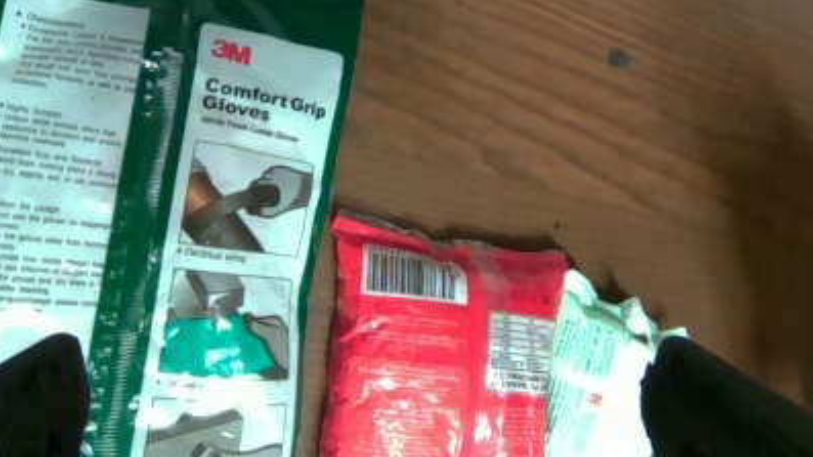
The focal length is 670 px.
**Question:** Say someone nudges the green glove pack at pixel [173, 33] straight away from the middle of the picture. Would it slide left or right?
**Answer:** left

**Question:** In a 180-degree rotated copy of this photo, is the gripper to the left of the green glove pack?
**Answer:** yes

